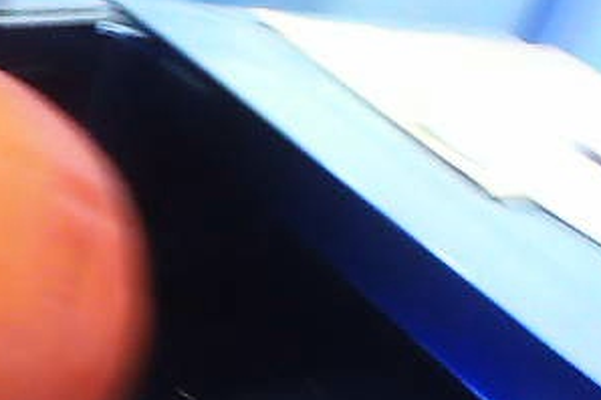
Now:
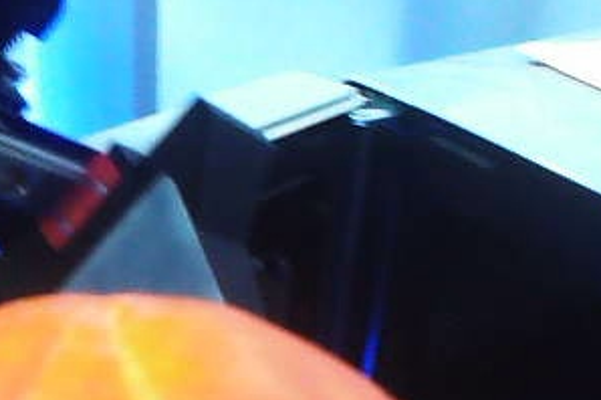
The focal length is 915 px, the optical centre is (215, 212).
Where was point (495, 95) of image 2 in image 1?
[221, 38]
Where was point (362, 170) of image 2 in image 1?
[102, 75]
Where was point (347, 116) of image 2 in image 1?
[96, 23]
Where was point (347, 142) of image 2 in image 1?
[93, 47]
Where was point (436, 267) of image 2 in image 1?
[157, 181]
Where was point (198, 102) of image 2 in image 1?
out of view
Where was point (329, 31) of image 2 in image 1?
out of view
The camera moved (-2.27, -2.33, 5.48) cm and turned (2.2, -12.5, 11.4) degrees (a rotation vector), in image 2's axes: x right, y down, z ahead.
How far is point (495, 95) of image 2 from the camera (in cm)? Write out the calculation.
In image 1: (221, 38)
Lens distortion: small
Corrected for the turn = (221, 38) rotated by (-2.2, 12.5, -11.4) degrees = (390, 53)
Shift in x = 390 - 495 = -105 px
Pixels from centre = 390 - 215 = 175 px
Depth = (focal length * move right - pixels from centre * move ahead) / shift = (915 * (-2.27) - 175 * 5.48) / (-105) = (-2077.05 - 959) / (-105) = -3036.05 / (-105) = 28.9 cm
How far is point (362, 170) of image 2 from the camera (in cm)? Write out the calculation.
In image 1: (102, 75)
Lens distortion: small
Corrected for the turn = (102, 75) rotated by (-2.2, 12.5, -11.4) degrees = (280, 116)
Shift in x = 280 - 362 = -82 px
Pixels from centre = 280 - 215 = 65 px
Depth = (focal length * move right - pixels from centre * move ahead) / shift = (915 * (-2.27) - 65 * 5.48) / (-82) = (-2077.05 - 356.2) / (-82) = -2433.25 / (-82) = 29.7 cm
